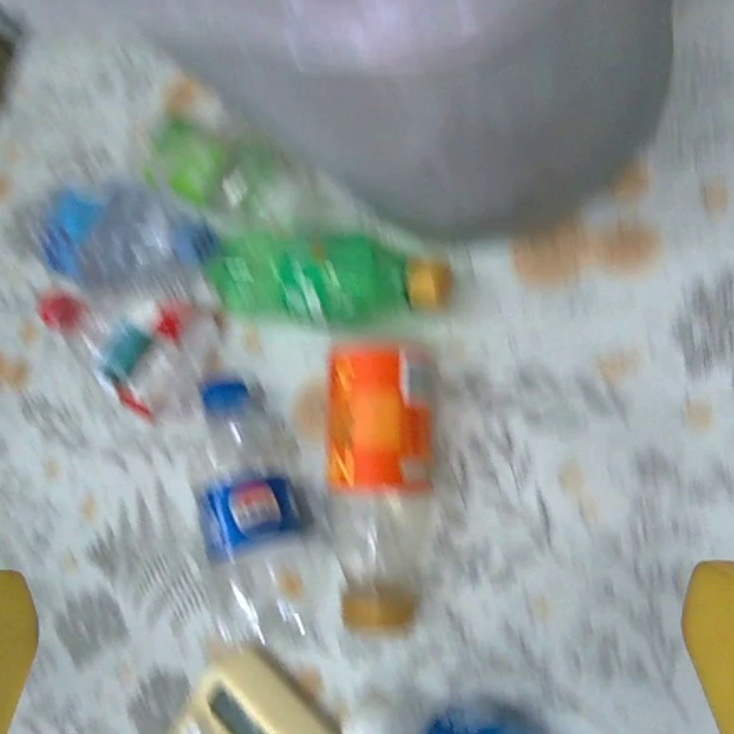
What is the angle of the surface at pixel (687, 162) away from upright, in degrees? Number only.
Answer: 90
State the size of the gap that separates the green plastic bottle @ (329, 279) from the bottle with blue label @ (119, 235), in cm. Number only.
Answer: 2
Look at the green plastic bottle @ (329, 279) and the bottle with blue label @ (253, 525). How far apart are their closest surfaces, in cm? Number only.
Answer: 4
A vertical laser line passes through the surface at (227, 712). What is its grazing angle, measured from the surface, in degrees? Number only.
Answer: 78
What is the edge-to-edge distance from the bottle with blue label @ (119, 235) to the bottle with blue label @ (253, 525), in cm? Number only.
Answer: 9
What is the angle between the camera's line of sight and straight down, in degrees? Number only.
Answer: 30
